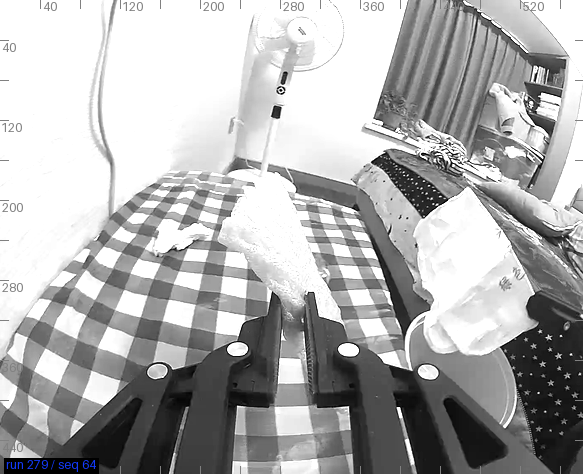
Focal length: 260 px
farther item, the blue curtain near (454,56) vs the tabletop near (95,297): The blue curtain
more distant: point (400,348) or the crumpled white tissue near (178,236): The crumpled white tissue near (178,236)
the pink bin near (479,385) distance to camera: 13 inches
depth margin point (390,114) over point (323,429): 57 inches
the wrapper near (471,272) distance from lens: 7 inches
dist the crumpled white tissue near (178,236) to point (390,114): 71 inches
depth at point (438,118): 76 inches
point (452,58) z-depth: 63 inches
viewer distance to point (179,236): 14 inches
